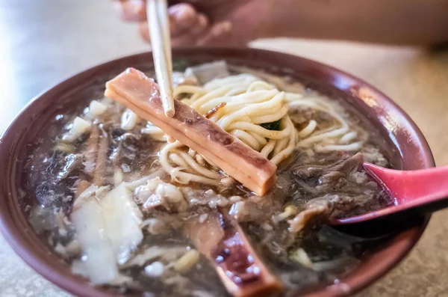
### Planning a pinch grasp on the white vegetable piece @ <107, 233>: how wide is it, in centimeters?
2.7cm.

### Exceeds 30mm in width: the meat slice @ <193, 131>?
No.

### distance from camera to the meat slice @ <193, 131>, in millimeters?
270mm.

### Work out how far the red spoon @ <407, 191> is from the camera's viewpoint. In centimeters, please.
25.7cm.

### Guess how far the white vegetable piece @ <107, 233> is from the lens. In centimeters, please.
25.4cm.

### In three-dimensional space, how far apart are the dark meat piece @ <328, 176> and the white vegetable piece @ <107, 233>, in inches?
3.8in.

